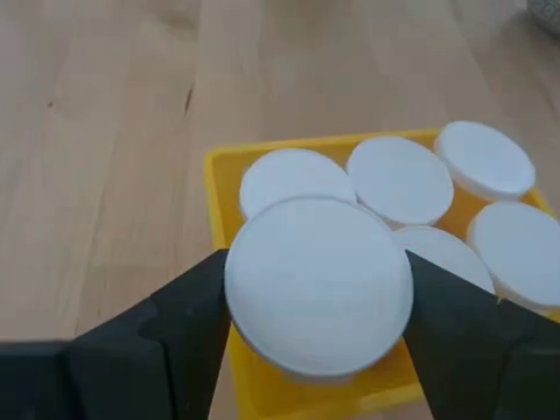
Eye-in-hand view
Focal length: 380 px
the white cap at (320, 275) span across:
4cm
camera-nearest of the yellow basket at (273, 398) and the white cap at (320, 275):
the white cap
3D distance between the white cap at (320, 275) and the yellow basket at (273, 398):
5cm
